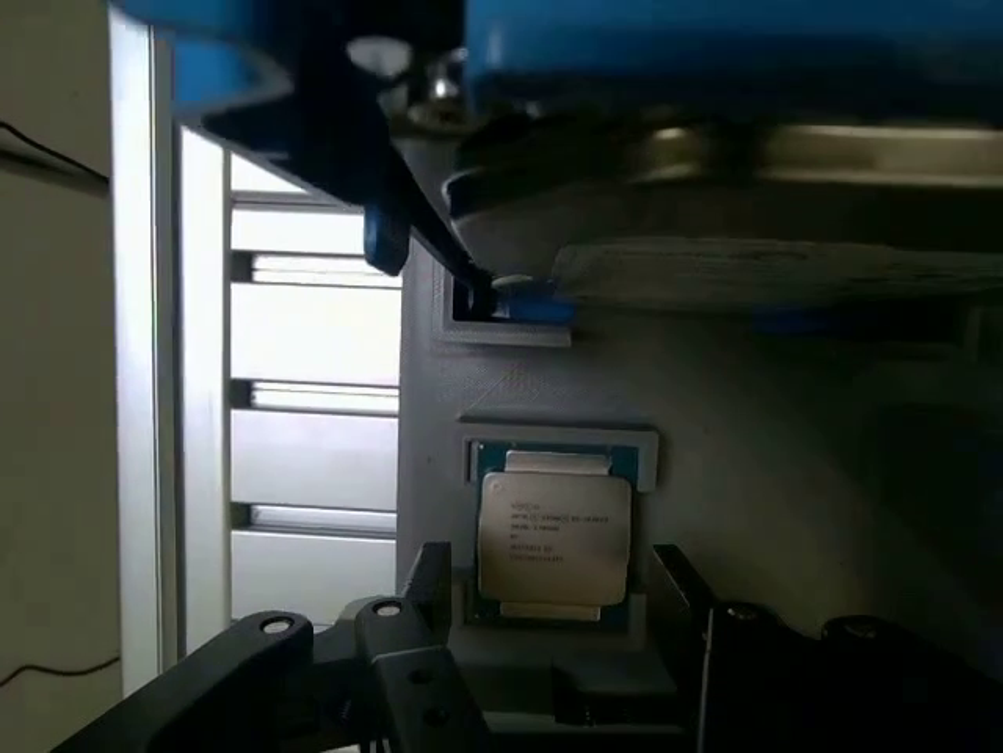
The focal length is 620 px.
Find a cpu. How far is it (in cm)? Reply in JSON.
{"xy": [554, 535], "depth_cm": 17.0}
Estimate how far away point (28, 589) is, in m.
1.087
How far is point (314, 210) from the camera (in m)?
0.186
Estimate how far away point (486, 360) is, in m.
0.181
